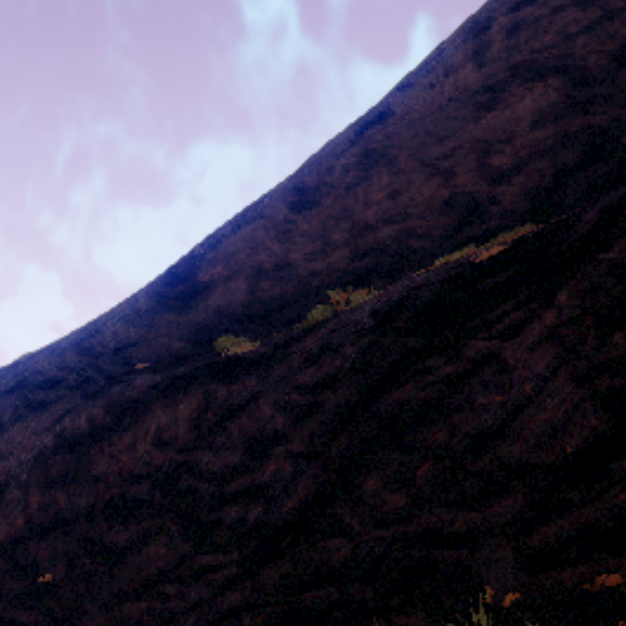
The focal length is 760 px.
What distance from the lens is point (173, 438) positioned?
10.6 metres

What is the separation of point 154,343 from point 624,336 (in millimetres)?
9483

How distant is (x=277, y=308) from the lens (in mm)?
13712

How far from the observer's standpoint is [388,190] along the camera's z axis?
559 inches

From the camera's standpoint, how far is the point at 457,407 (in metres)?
7.04

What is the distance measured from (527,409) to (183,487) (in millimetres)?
4792

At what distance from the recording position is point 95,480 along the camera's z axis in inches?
425

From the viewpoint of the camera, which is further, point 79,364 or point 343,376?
point 79,364

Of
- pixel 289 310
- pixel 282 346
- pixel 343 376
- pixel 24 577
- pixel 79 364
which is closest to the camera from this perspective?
pixel 343 376

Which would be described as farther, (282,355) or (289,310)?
(289,310)

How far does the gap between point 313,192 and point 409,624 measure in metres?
11.1

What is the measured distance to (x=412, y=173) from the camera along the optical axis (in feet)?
45.9

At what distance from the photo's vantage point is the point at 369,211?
1418cm

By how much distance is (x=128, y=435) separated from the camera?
36.3 feet

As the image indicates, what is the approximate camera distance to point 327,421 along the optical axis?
27.9ft

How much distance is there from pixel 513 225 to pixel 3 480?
8.69 m

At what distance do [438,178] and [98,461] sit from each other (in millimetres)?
7322

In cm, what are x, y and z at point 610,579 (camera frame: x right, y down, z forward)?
(148, 133, 451)

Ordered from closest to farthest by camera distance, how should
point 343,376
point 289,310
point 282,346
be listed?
1. point 343,376
2. point 282,346
3. point 289,310

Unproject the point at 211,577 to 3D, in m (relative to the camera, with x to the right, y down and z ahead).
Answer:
(-1.04, 2.47, 7.64)

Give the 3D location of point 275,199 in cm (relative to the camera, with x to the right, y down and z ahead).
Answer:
(-86, -246, 1594)

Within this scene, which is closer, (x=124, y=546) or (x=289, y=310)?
(x=124, y=546)

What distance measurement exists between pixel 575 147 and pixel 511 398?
6463mm
